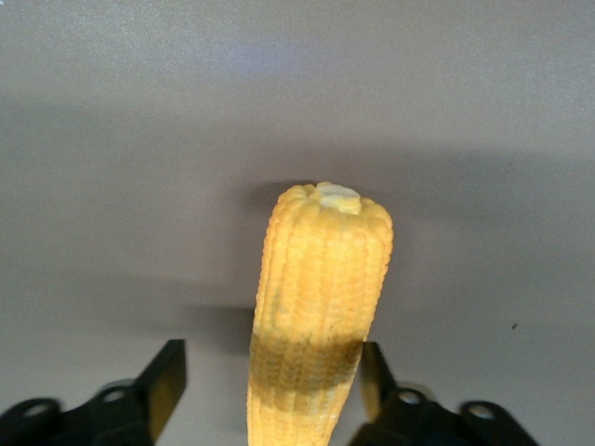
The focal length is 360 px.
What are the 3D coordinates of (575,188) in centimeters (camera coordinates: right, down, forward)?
(12.8, -1.7, 16.6)

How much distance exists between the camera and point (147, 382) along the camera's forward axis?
120 millimetres

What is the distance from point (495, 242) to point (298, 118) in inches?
4.42

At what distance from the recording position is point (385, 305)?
18.6 cm

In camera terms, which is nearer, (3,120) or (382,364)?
(382,364)

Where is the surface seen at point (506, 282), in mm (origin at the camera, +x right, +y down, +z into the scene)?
(105, 29, 181)

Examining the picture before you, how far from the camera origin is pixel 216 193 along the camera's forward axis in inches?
6.62

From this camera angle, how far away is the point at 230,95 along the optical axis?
154 mm

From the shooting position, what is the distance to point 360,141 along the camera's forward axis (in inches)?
6.30

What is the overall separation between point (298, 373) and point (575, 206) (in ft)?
0.491

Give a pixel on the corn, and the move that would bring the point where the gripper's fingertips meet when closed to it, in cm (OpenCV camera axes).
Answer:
(321, 278), offset (1.8, -4.0, -3.4)

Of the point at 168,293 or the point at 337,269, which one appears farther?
the point at 168,293

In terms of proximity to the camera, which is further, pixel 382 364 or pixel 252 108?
pixel 252 108

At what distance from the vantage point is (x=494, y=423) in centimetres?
9.6

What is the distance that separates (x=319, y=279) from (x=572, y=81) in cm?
13.7

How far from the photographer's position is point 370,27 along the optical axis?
0.145 meters

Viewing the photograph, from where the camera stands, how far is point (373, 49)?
14.8cm

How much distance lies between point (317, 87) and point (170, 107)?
6.4cm
